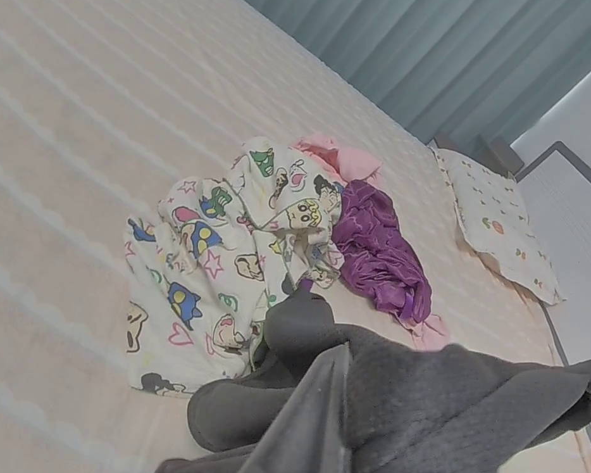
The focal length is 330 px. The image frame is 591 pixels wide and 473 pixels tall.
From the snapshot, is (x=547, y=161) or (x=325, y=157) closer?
(x=325, y=157)

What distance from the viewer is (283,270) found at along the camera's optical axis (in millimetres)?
318

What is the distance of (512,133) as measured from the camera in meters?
1.49

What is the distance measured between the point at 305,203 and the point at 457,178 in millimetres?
952

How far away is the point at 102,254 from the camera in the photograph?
0.31m

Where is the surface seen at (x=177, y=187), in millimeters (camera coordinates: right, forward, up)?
(-136, 370, 53)

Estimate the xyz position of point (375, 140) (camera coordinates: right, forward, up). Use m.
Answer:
(0.242, 0.959, 0.292)

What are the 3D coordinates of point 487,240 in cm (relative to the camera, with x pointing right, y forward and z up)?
(53.2, 82.4, -2.4)

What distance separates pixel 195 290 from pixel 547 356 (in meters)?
0.92

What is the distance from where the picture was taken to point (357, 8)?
1.29 meters

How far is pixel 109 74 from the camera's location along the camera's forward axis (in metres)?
0.44

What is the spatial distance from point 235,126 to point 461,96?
1.40 metres

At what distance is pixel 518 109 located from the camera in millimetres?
1395

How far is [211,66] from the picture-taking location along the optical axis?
63.9 centimetres

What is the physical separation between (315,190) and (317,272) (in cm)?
11.4

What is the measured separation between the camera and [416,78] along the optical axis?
1442mm

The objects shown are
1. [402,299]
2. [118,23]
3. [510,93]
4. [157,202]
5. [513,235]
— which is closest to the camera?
[157,202]

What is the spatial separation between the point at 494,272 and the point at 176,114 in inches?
35.72

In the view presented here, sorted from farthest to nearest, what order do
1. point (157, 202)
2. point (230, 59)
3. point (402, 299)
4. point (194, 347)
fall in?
point (230, 59), point (402, 299), point (157, 202), point (194, 347)

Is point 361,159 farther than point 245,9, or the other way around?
point 245,9

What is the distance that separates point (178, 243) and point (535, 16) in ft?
5.83

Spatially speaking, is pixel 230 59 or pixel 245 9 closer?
pixel 230 59

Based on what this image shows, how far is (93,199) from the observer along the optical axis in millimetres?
330
